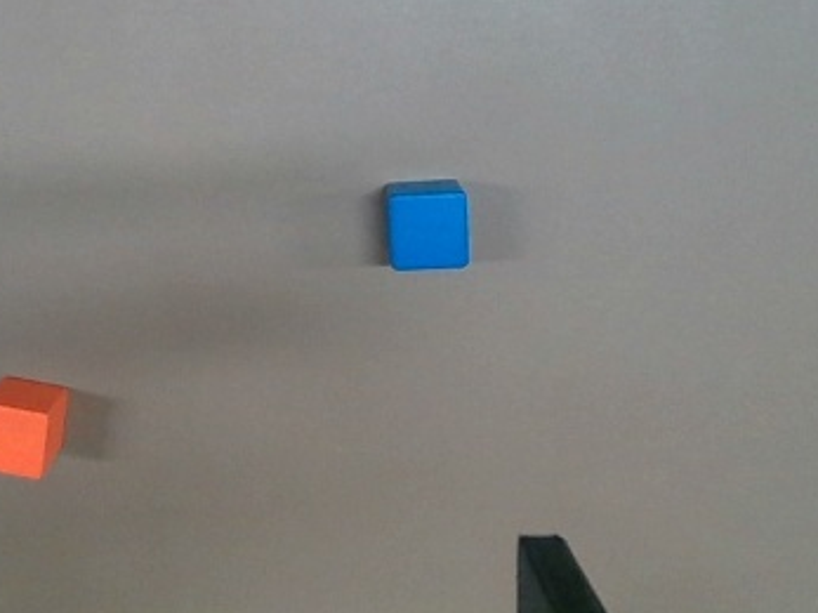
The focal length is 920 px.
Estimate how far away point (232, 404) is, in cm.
66.3
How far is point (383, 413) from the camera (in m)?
0.659
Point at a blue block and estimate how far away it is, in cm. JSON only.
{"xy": [427, 211], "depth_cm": 57.7}
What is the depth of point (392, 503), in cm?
67.3
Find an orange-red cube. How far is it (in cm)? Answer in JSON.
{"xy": [17, 418], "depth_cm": 61.9}
